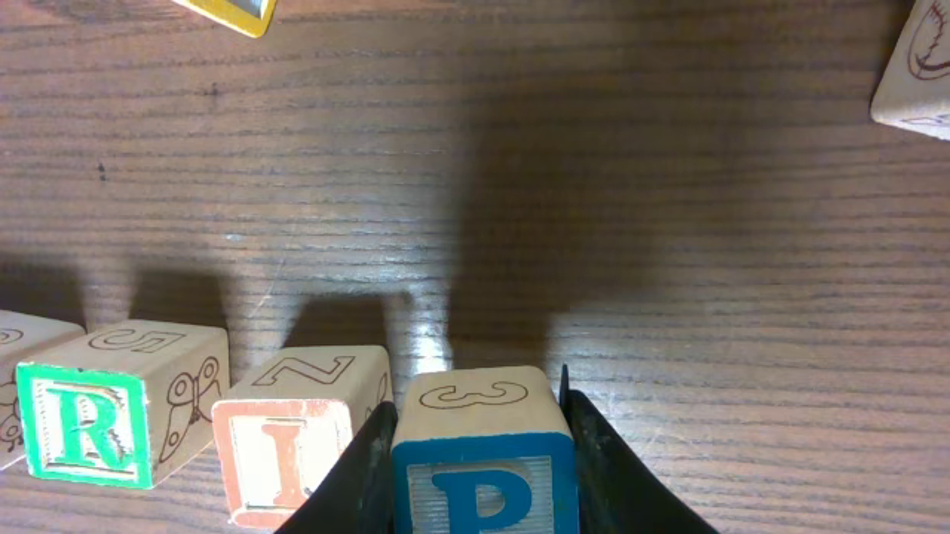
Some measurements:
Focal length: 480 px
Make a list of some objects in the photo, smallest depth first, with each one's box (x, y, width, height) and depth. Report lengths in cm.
- wooden block: [392, 366, 187, 168], 7.6 cm
- wooden block: [214, 346, 178, 182], 9.8 cm
- wooden block: [18, 320, 211, 168], 10.0 cm
- green letter block: [18, 363, 135, 125], 10.2 cm

